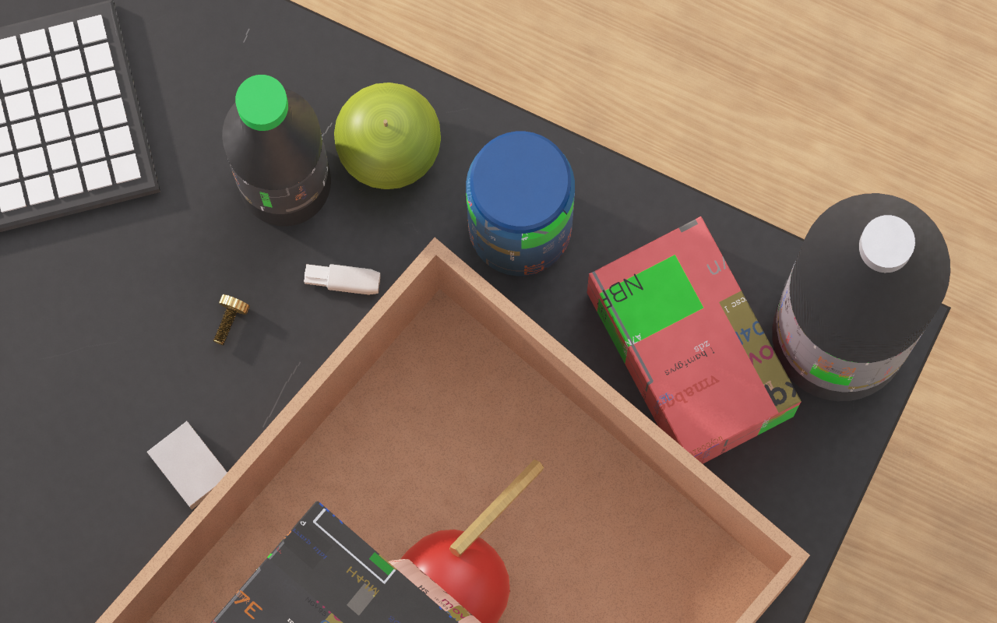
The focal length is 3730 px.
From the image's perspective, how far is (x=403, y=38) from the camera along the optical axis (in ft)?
10.285

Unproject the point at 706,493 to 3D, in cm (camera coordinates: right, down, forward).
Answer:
(12.8, 11.2, 229.5)

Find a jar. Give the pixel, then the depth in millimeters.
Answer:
(520, 203), 2264 millimeters

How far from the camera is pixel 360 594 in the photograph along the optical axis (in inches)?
83.55

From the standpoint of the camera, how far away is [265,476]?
2.345 metres

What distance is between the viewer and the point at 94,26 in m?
2.418

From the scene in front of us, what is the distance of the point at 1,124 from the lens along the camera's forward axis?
2.410 m

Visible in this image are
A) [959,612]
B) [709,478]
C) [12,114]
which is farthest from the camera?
[959,612]

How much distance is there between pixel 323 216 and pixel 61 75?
192 mm

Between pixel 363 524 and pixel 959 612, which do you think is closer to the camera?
pixel 363 524

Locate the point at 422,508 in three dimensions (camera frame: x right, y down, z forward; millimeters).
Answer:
(-48, 126, 2377)

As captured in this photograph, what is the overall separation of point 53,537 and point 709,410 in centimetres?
42.7

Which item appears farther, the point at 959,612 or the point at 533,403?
the point at 959,612

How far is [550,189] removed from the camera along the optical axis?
2.266m

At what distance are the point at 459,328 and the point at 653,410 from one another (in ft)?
0.450

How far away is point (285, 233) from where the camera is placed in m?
2.411

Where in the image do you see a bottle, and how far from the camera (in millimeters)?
[860,296], 2132 millimeters

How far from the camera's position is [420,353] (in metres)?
2.394

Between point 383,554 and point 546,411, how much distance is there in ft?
0.454
